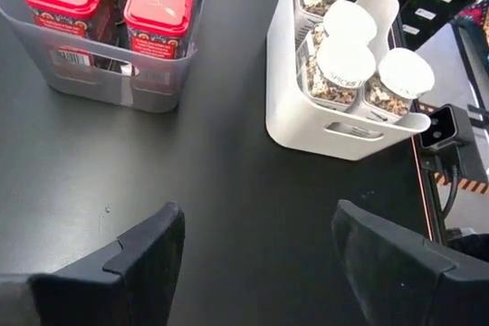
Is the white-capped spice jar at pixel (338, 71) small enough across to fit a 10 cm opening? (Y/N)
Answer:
Y
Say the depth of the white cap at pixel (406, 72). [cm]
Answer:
23.9 cm
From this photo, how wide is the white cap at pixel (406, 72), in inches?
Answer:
1.7 in
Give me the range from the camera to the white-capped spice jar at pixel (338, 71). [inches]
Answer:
8.8 in
